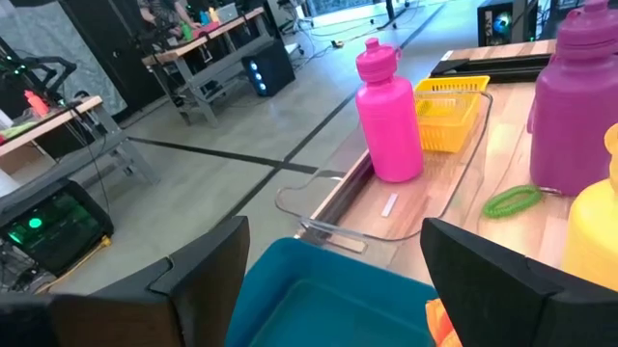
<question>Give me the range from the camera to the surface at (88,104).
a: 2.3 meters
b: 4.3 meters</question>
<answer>a</answer>
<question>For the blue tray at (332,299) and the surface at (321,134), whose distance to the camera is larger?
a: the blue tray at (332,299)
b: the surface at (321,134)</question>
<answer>b</answer>
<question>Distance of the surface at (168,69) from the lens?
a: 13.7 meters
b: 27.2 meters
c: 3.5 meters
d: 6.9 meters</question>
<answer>c</answer>
